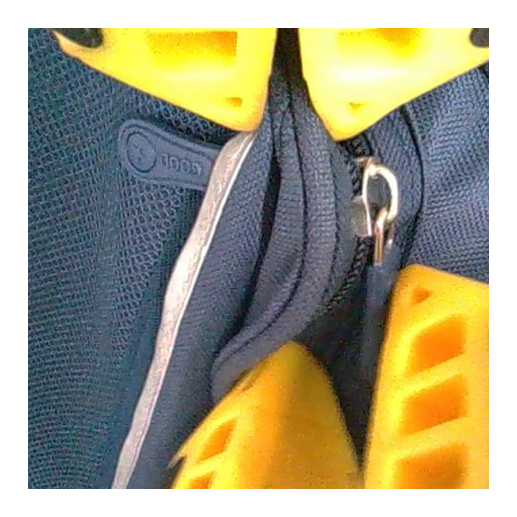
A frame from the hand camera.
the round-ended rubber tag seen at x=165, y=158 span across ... 1.2 cm
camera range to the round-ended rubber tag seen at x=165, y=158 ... 11.1 cm
